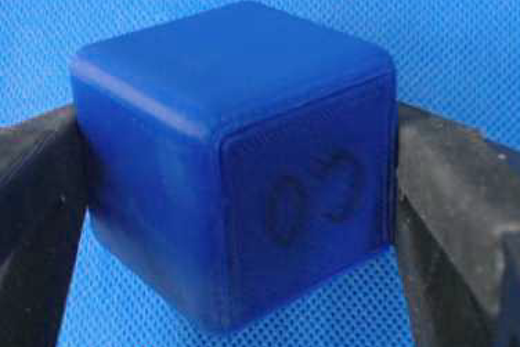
How wide do my fingers need to spread to hold the block in mm? Digits only. 47
